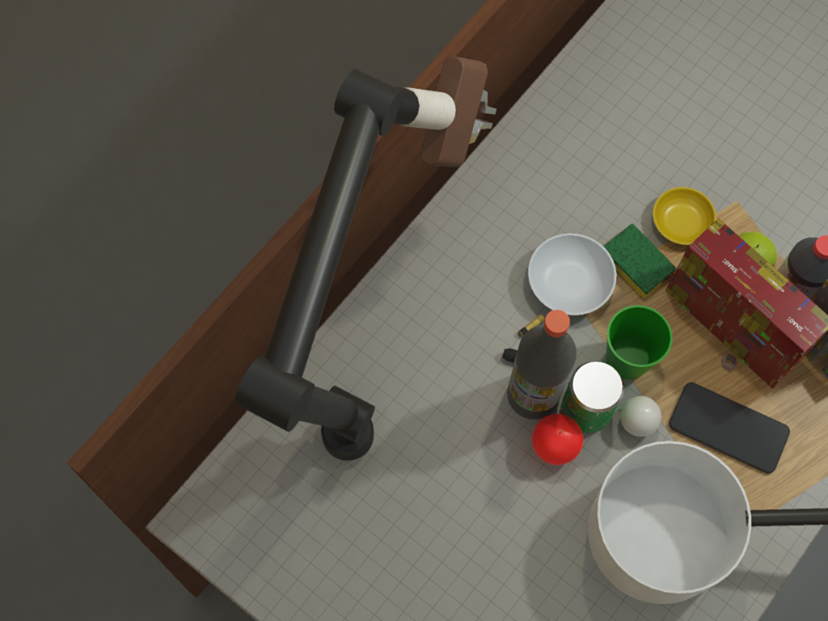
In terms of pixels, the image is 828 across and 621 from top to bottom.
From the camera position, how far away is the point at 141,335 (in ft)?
9.023

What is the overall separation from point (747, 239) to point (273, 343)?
856 millimetres

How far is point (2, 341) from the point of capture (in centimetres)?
274.1

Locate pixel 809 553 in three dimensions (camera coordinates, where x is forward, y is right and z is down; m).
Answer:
(2.605, 0.785, 0.482)

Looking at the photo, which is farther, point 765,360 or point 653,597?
point 765,360

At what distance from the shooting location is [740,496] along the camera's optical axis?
1731mm

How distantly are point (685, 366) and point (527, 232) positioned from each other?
307 millimetres

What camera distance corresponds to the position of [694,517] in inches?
71.62

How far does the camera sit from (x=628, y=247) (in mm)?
1940

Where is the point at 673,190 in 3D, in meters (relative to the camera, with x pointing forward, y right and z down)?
(1.977, 0.391, -0.181)

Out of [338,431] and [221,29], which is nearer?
[338,431]

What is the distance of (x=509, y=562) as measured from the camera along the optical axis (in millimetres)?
1798

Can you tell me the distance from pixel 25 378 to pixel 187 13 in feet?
3.042

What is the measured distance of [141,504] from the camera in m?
1.893

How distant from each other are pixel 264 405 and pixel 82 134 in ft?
5.849

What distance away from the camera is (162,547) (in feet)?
6.999

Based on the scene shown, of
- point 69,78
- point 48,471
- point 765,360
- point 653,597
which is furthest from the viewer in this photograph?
point 69,78
